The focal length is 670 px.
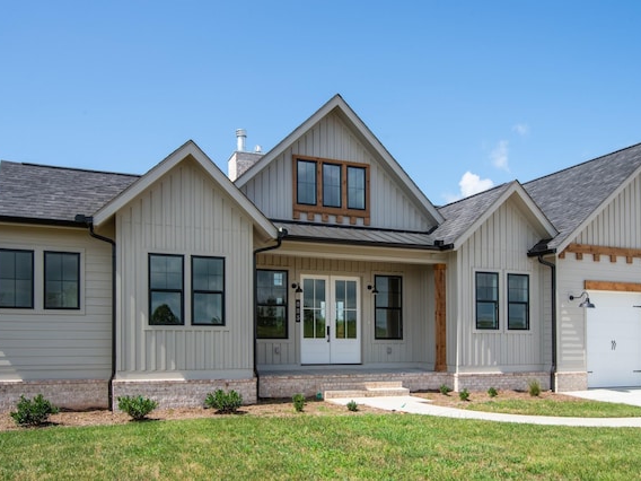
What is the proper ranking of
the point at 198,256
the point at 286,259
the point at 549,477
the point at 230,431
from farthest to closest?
the point at 286,259
the point at 198,256
the point at 230,431
the point at 549,477

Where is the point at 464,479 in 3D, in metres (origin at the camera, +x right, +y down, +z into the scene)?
(1.63, 2.70, 7.61)

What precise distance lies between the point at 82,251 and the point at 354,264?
22.1 ft

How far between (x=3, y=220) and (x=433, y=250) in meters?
9.09

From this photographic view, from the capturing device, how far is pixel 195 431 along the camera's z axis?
395 inches

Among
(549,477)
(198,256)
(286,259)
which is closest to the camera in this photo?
(549,477)

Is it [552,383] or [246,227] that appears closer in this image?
[246,227]

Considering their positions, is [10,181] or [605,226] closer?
[10,181]

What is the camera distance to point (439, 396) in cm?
1474

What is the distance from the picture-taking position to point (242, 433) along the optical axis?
992cm

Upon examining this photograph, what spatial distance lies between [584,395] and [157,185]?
10567 mm

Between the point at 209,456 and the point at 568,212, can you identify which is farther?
the point at 568,212

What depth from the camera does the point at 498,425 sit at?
35.6ft

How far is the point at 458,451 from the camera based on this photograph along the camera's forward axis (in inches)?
349

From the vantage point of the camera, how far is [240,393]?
13113mm

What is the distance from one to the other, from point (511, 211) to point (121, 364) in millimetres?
9739

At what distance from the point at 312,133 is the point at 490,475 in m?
10.5

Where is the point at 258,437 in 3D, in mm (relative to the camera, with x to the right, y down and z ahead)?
(-874, 2801, 9597)

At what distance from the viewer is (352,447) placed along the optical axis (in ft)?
29.5

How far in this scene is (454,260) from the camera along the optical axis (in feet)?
51.8

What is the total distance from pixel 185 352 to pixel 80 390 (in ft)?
6.48

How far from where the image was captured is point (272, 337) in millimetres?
15827

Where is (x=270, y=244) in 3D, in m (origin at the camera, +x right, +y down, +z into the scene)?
(-1.05, 0.08, 14.07)
